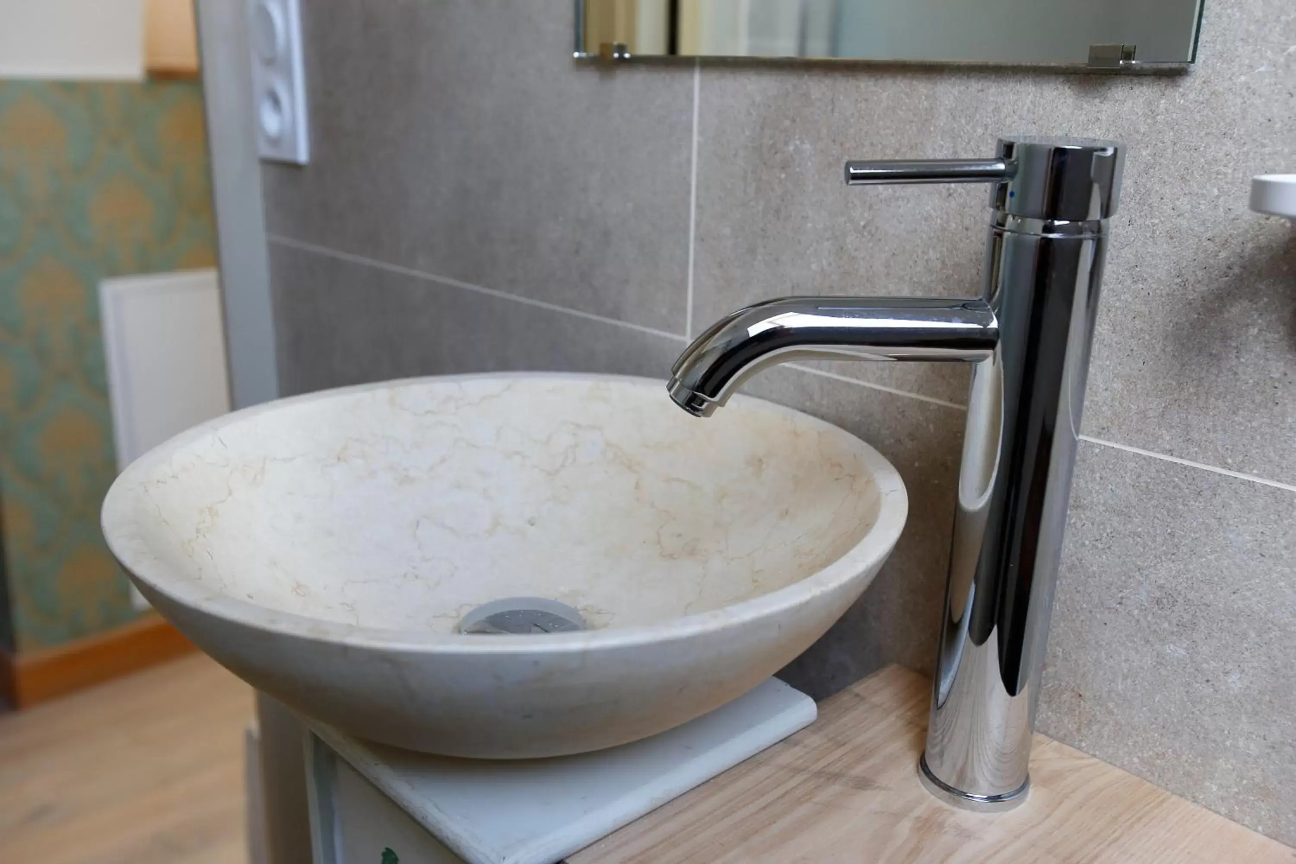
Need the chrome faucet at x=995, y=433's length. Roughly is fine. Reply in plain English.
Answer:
It comes to about 285 millimetres.
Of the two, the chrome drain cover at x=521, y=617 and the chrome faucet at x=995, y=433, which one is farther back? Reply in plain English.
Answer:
the chrome drain cover
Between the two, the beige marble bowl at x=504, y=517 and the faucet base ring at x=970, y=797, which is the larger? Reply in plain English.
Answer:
bigger is the beige marble bowl
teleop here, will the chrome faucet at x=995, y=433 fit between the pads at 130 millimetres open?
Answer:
No.
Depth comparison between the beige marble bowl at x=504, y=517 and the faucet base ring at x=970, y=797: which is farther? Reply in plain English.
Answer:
Probably the beige marble bowl.
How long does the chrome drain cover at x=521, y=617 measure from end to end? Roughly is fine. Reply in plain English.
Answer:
66 millimetres, roughly.
